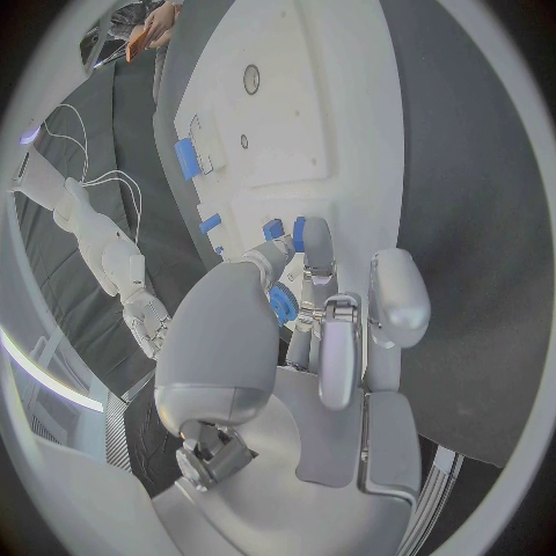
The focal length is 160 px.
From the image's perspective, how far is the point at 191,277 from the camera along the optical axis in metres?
1.214

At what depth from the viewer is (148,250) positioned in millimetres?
906

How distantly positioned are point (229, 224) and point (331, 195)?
0.609ft

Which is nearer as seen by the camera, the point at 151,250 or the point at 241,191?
the point at 241,191

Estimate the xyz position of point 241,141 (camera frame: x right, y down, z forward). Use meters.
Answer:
(-0.039, -0.116, 0.140)

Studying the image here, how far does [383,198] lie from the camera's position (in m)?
0.085

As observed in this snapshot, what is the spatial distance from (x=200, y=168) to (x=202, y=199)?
0.097 meters

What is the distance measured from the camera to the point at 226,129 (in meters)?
0.149

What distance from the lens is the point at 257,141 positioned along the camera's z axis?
126 mm

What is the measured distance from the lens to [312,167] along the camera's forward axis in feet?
0.340

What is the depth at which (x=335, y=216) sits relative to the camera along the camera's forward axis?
4.67 inches

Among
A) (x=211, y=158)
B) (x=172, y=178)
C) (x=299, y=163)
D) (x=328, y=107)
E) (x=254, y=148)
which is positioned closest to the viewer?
(x=328, y=107)

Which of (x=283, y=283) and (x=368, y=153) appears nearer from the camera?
(x=368, y=153)

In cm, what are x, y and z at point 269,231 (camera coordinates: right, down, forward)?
(-0.9, -3.8, 15.4)

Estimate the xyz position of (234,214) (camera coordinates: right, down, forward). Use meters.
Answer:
(-0.071, -0.083, 0.241)

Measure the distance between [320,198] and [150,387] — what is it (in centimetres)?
148.1

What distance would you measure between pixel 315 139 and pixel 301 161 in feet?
0.064

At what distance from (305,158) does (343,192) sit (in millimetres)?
35

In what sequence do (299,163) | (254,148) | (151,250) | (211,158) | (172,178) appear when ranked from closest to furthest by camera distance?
(299,163), (254,148), (211,158), (172,178), (151,250)

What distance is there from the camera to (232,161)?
0.583 feet

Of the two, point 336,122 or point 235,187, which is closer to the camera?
point 336,122

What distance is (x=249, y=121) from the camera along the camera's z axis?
0.119 metres

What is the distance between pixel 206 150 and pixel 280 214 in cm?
13.2
